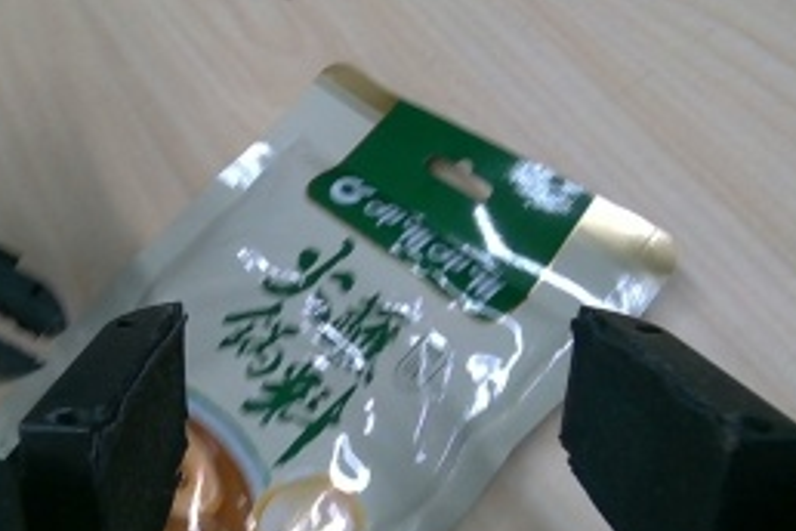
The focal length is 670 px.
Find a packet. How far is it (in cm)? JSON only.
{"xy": [387, 260], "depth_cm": 19.3}
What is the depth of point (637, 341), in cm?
8.5
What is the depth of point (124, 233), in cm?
22.9
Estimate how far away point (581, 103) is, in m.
0.21
